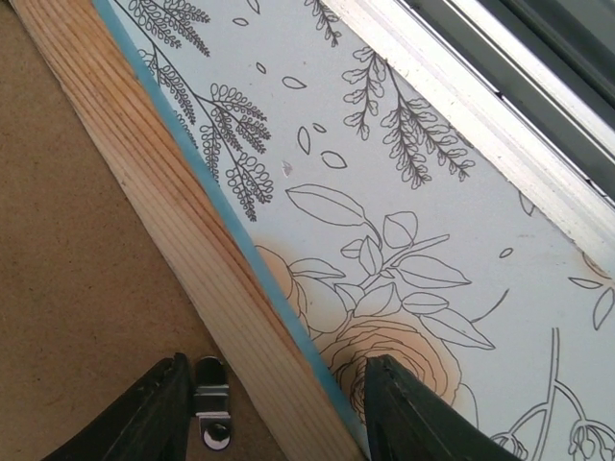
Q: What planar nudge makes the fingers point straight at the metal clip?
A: Left 1.6 cm and down 0.9 cm.
